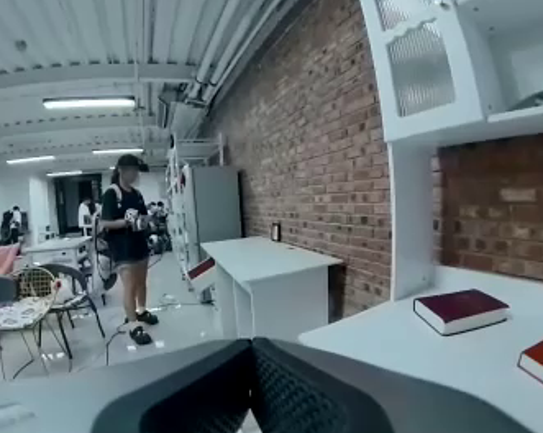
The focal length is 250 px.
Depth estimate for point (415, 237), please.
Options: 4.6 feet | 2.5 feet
2.5 feet
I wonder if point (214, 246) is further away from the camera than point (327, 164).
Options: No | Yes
Yes
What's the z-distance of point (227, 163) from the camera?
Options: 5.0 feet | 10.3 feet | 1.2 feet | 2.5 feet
10.3 feet
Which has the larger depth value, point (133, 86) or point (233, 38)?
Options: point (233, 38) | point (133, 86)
point (133, 86)
